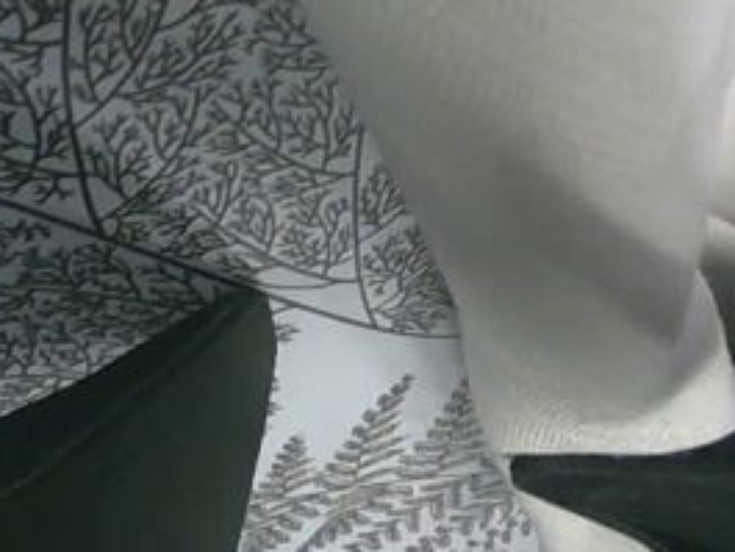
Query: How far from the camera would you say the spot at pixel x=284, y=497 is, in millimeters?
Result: 204 millimeters
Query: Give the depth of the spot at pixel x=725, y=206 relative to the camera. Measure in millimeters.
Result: 183 millimeters
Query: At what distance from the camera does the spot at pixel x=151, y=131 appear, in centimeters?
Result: 12.1 centimeters
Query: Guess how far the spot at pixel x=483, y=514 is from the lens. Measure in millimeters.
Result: 254 millimeters
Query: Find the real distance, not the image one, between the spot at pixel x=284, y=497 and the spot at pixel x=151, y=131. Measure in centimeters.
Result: 10.0 centimeters
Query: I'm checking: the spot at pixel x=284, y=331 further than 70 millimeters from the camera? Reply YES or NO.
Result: YES
